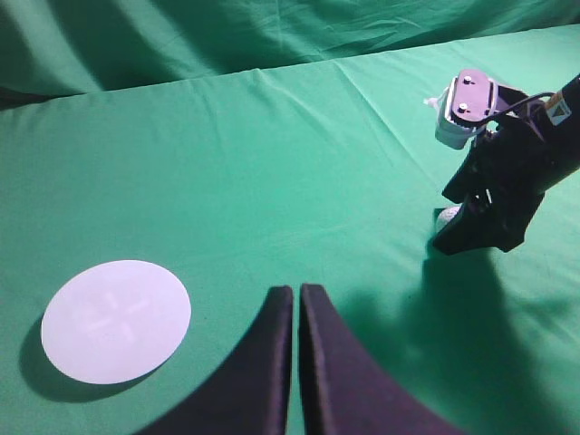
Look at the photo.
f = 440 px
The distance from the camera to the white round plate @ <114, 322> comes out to 38.0 centimetres.
